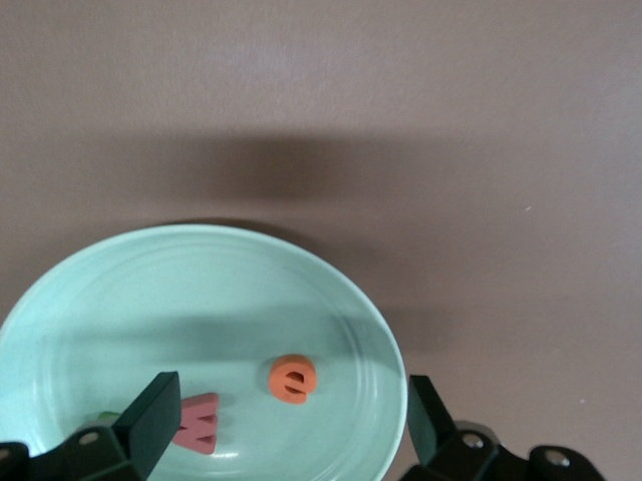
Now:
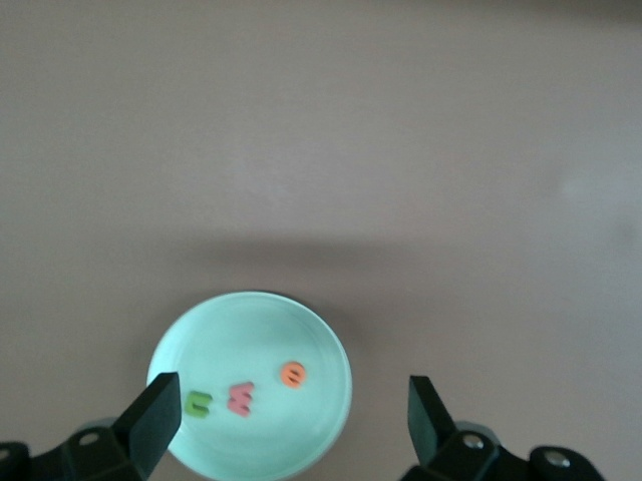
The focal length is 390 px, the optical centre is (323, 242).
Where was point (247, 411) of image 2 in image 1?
[209, 444]
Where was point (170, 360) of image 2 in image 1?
[43, 361]
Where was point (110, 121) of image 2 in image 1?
out of view
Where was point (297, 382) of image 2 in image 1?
[301, 393]
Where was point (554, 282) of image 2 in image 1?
out of view
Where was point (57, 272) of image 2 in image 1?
out of view
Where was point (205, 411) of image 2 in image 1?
hidden
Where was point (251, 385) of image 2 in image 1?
[216, 398]
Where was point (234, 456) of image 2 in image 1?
out of view
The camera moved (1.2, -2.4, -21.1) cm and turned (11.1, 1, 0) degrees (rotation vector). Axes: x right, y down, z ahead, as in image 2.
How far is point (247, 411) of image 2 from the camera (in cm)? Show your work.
Match in image 1: (209, 444)
Lens distortion: small
With the camera's turn undone = (209, 444) rotated by (-11.1, -1, 0) degrees = (186, 554)
Disparity in y = 554 - 411 = 143 px
Pixels from centre = 554 - 242 = 312 px
Depth = (focal length · move down - pixels from centre · move ahead) / disparity = (390 · (-2.4) - 312 · (-21.1)) / 143 = (-936 - (-6583.2)) / 143 = 5647.2 / 143 = 39.5 cm
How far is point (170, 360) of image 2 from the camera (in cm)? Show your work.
Match in image 1: (43, 361)
Lens distortion: small
With the camera's turn undone = (43, 361) rotated by (-11.1, -1, 0) degrees = (8, 452)
Disparity in x = 8 - 170 = -162 px
Pixels from centre = 8 - 323 = -315 px
Depth = (focal length · move right - pixels from centre · move ahead) / disparity = (390 · 1.2 - (-315) · (-21.1)) / (-162) = (468 - 6646.5) / (-162) = -6178.5 / (-162) = 38.1 cm
